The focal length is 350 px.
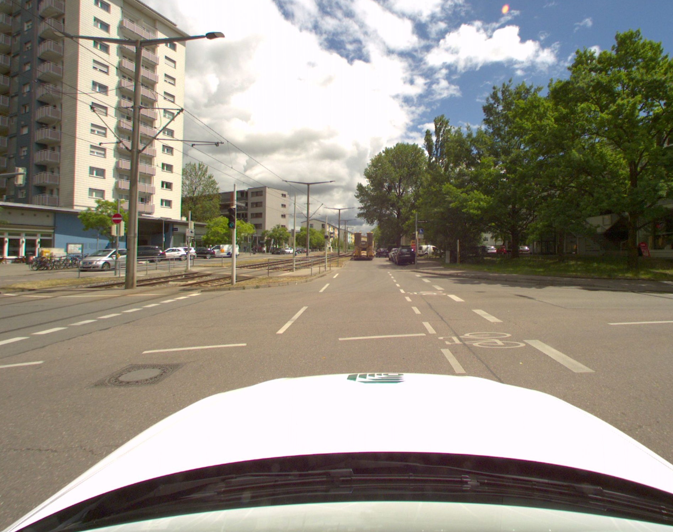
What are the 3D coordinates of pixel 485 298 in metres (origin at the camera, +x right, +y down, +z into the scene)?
(4.56, 0.97, 10.19)

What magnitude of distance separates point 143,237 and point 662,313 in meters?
59.4

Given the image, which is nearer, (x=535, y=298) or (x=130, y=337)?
(x=130, y=337)

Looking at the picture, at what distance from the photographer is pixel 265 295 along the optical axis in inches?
468

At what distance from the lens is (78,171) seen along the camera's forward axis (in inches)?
1807

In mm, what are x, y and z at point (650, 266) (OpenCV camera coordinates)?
(18406, 52, 18462)

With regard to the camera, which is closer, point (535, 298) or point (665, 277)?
point (535, 298)

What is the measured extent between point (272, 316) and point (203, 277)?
14.3 meters

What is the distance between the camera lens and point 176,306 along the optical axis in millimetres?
10052

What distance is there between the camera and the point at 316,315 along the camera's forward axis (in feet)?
26.6

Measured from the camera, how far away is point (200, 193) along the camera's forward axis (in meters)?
75.5

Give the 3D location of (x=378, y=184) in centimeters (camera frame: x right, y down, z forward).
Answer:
(798, -1471, 6213)

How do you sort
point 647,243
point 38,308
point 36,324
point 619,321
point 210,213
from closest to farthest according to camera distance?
point 619,321 < point 36,324 < point 38,308 < point 647,243 < point 210,213

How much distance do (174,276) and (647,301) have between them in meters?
21.9

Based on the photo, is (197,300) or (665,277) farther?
(665,277)

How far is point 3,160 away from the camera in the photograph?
166ft

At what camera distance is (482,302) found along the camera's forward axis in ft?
30.8

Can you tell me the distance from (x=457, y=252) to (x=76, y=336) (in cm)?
2571

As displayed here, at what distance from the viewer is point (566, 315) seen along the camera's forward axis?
7249 millimetres

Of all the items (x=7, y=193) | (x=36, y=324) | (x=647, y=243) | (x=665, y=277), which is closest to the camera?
(x=36, y=324)

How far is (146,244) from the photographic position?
177ft

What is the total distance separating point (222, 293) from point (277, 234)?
216ft

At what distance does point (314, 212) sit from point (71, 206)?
97.6ft
